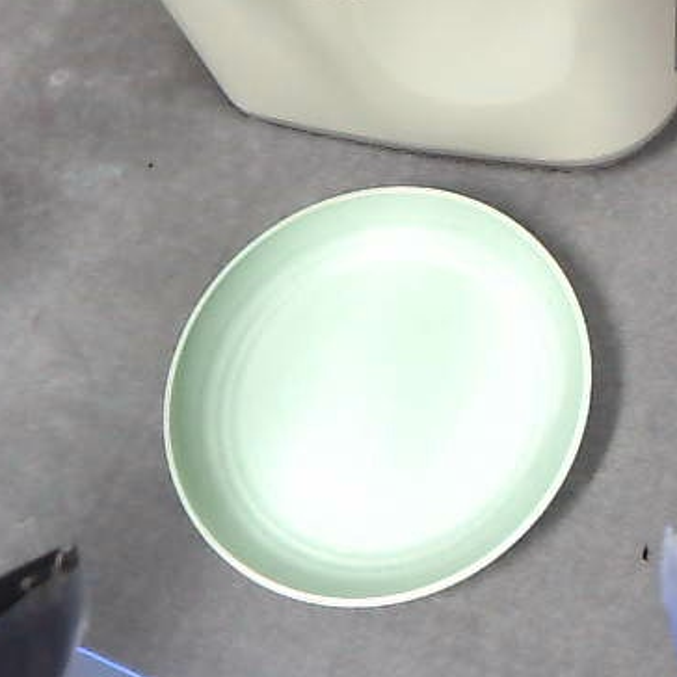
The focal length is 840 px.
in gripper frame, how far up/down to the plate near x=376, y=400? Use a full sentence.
Shift 6.7 cm down.
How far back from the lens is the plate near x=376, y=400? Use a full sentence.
The plate is at a depth of 39.4 cm.
